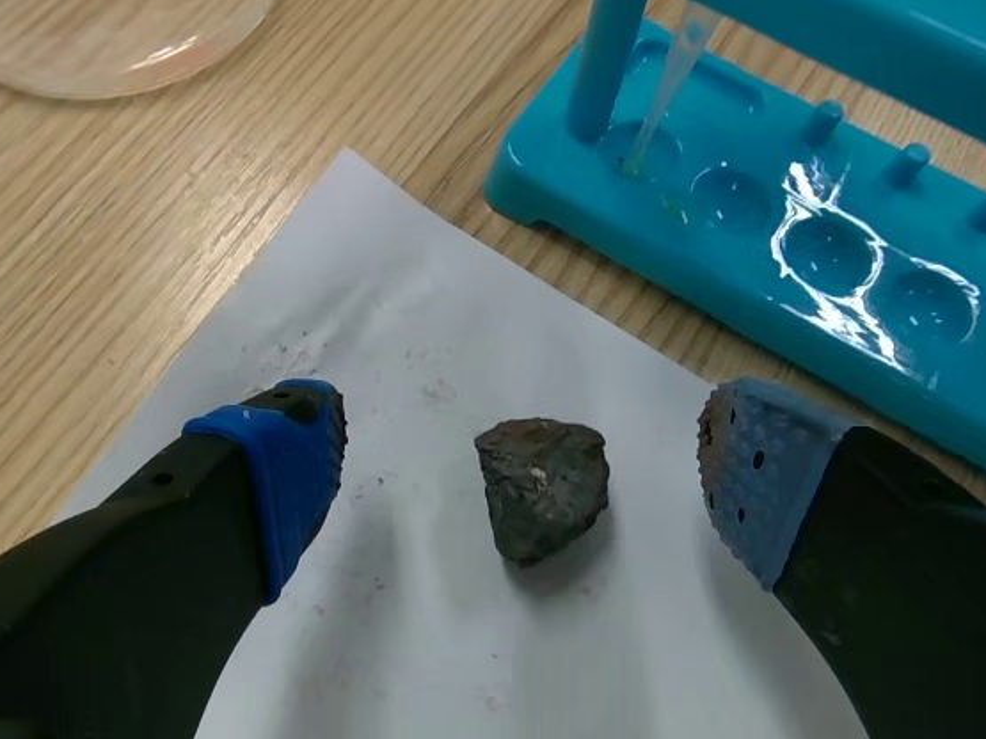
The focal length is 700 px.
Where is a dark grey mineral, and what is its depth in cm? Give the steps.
Pixel: (542, 485)
Edge pixels: (534, 418), (561, 549)
Size in the image = √((561 − 534)² + (549 − 418)²) = 134 px
Physical size ≈ 2.5 cm
Distance = focal length × physical size / size in the image = 700 × 2.5 / 134 = 13.1 cm
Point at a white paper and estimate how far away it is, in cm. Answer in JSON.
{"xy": [420, 684], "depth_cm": 12.3}
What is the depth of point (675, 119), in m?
0.150
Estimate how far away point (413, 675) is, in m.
0.123
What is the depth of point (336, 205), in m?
0.149
